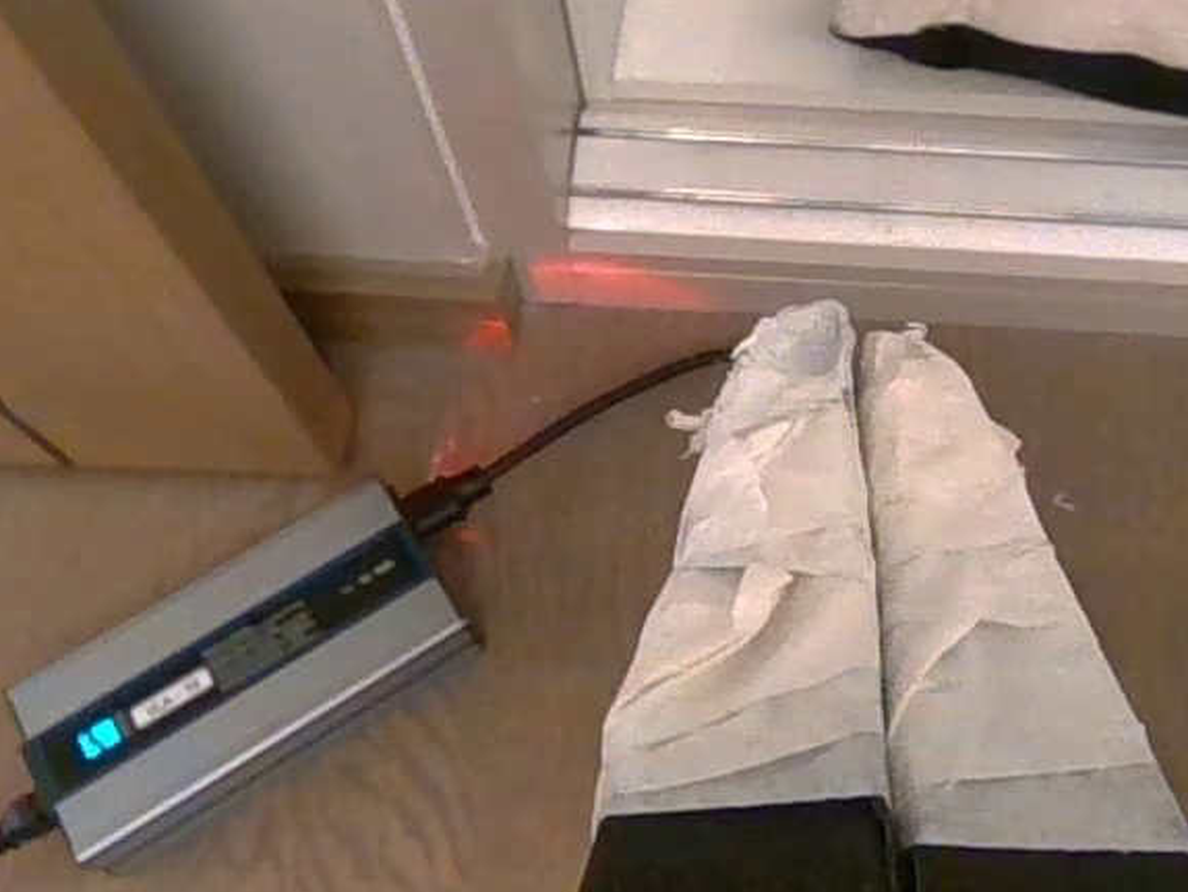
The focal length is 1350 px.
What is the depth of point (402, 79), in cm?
61.2
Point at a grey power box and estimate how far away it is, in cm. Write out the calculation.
Location: (319, 626)
Opposite edges: (37, 793), (429, 565)
Apparent span = sqrt((429 - 37)**2 + (793 - 565)**2) = 453 px
Real span ~ 21.2 cm
Distance from the camera = focal length * real span / apparent span = 1350 * 21.2 / 453 = 63.2 cm
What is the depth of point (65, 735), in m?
0.652
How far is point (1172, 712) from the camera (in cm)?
69.5
